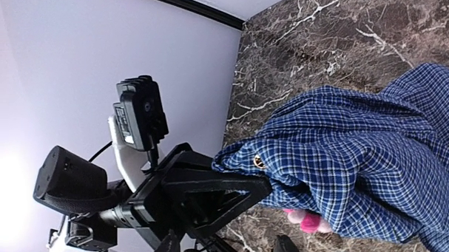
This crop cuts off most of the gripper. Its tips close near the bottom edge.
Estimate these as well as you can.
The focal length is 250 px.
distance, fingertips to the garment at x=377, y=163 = 0.098 m.
